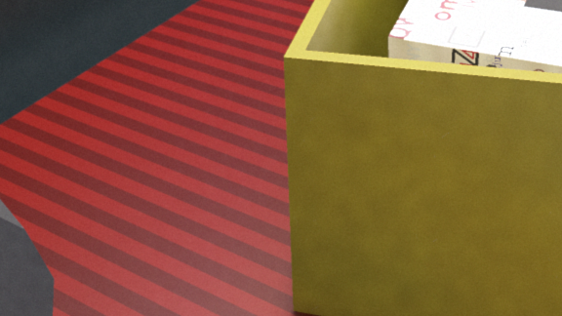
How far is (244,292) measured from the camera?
549 mm

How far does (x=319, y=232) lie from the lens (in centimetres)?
49.4

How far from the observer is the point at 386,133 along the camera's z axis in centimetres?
44.6

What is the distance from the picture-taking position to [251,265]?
0.568m

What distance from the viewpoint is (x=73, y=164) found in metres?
0.667

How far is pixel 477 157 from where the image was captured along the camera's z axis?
440 millimetres

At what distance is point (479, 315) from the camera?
0.498 m

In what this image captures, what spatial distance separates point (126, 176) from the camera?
2.140 ft

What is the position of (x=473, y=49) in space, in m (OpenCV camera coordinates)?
(0.107, -0.061, 0.515)

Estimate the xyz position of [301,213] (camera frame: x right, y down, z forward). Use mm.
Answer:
(11, 30, 490)

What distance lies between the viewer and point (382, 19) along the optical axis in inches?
26.49

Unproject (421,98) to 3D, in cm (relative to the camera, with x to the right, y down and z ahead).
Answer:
(6.5, -2.8, 43.0)

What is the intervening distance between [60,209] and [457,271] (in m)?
0.284
